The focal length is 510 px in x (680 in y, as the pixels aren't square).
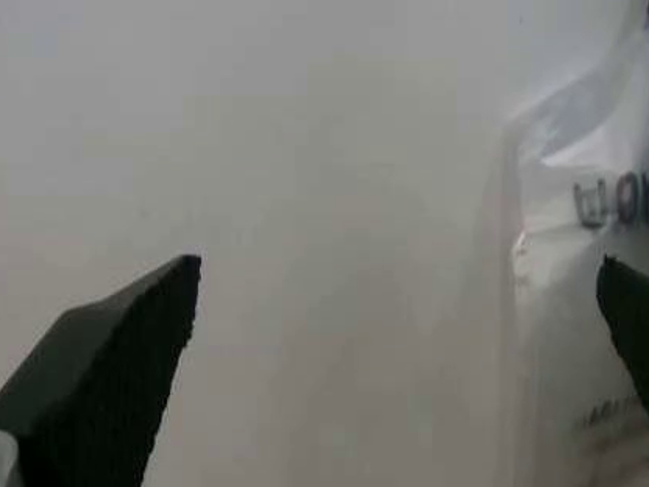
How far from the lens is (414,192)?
44.3cm

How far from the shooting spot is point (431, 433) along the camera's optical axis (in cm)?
47.5

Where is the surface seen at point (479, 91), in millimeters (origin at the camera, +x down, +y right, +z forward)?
(-97, 133, 429)

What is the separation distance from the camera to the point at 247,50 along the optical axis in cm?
43.2

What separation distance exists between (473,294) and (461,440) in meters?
0.110

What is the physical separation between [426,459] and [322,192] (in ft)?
0.713

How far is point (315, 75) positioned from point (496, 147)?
0.162m

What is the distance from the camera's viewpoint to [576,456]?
0.393 meters

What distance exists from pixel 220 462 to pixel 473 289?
270 mm

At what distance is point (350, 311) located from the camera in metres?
0.461

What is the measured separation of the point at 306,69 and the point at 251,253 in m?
0.129

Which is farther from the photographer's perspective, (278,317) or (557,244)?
(278,317)

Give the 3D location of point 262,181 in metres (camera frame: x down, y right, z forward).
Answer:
(-0.040, -0.052, 0.447)

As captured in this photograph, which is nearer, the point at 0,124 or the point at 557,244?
the point at 557,244

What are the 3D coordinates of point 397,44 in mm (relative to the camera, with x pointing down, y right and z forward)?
(-124, 62, 426)

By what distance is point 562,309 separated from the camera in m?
0.364

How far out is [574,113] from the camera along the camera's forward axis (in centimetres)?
40.1

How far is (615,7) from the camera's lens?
41.4 centimetres

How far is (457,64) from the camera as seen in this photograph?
426 millimetres

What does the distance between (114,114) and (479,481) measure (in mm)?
418
